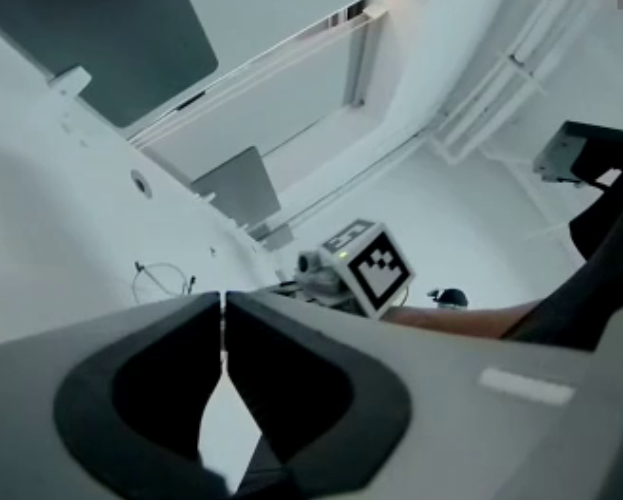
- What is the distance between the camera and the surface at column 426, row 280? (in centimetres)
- 211.2 centimetres
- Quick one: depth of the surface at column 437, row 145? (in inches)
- 83.1 inches
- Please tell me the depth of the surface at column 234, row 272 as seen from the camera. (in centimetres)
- 83.3 centimetres
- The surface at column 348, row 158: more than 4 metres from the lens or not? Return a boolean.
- false
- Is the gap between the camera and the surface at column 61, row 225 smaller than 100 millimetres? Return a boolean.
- false
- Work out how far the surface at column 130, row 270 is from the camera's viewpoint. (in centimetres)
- 31.2 centimetres
